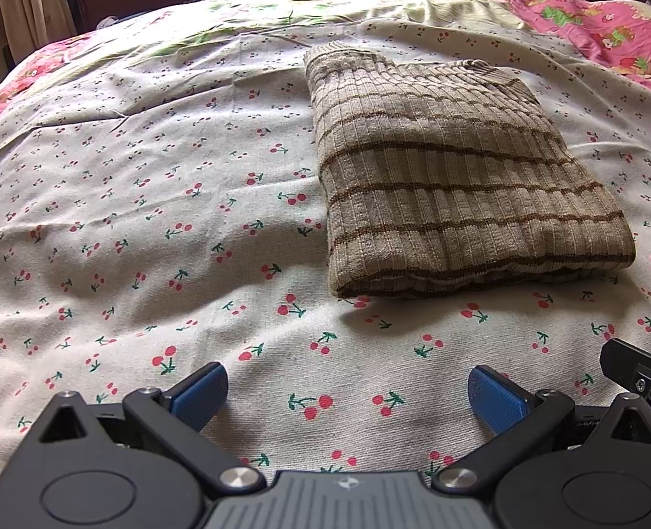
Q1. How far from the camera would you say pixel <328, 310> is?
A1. I'd estimate 19.3 cm.

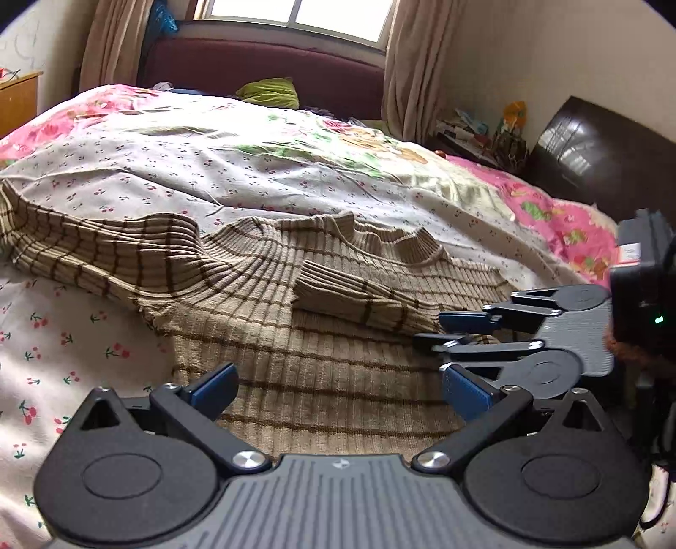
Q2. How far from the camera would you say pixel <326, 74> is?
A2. I'd estimate 164.5 cm.

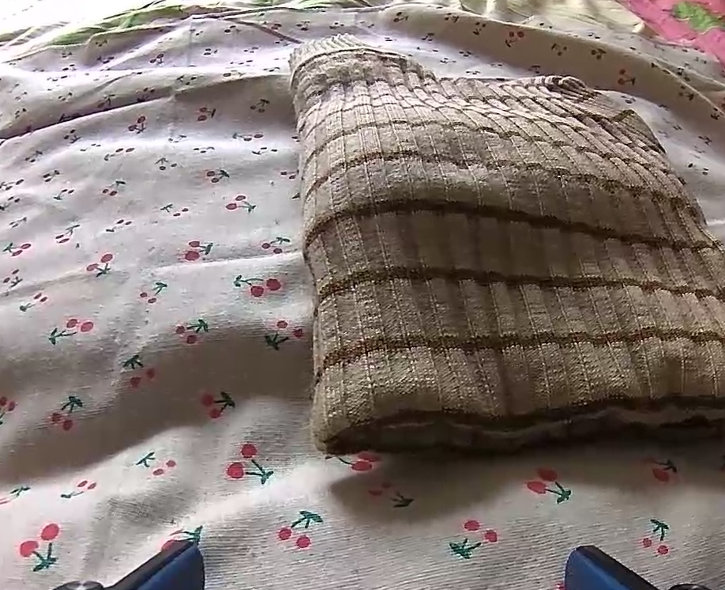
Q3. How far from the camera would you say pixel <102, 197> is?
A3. I'd estimate 29.7 cm.

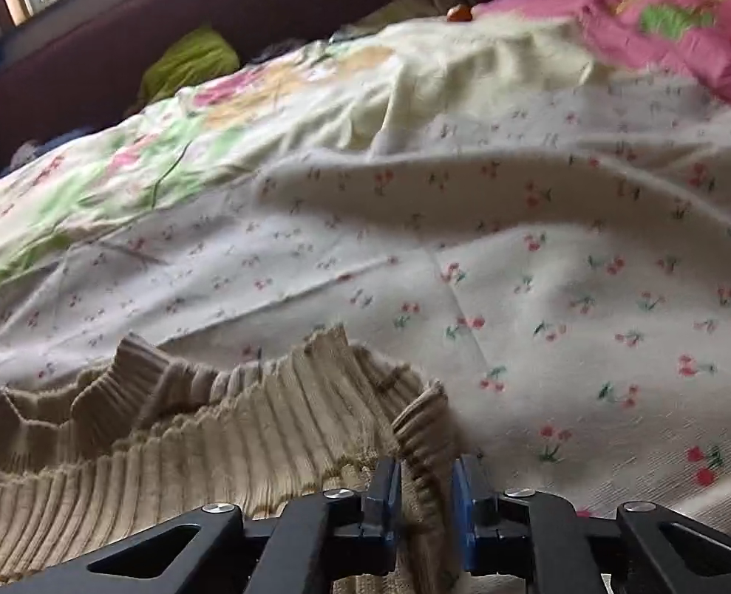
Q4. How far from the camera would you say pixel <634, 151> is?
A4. I'd estimate 27.9 cm.

